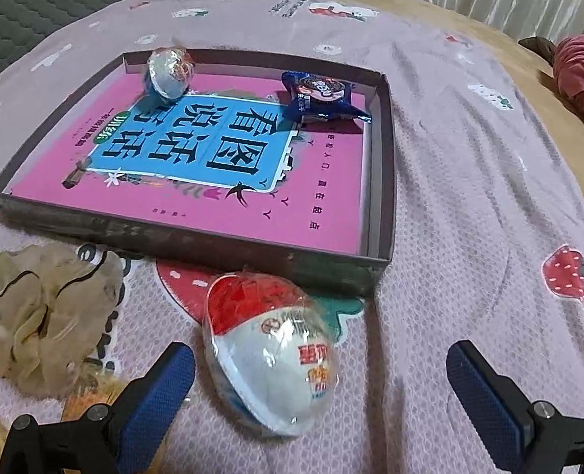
[request] What's the depth to pixel (78, 337), in cm?
[reply] 11
[request] I'd like the distance from the camera to pixel (384, 217). I need it in cm.
[reply] 18
[request] Where along the depth axis is pixel (121, 326), counting from the camera, in cm?
[reply] 14
[request] Can you tell me whether pixel (489, 263) or pixel (123, 92) is closer to the camera?
[reply] pixel (489, 263)
[request] distance from camera to pixel (135, 277), in cm?
[reply] 16
[request] Distance of pixel (434, 471) from the lens, in cm?
[reply] 10
[request] Say how far pixel (121, 326) is from pixel (123, 92). I need it in cm.
[reply] 27
